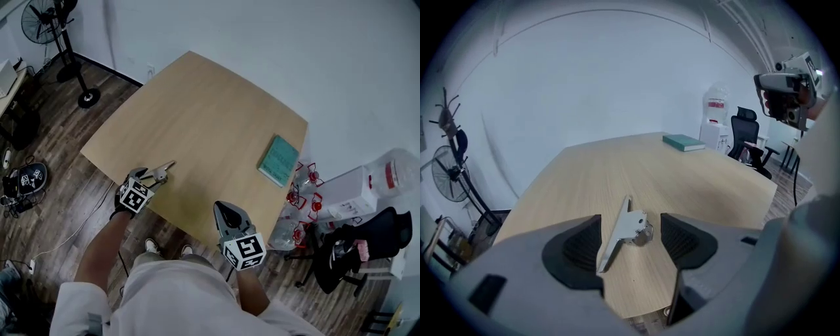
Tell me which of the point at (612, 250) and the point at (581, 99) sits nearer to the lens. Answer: point at (612, 250)
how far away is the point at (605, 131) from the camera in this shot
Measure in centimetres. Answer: 87.7
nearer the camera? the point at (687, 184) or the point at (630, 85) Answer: point at (687, 184)
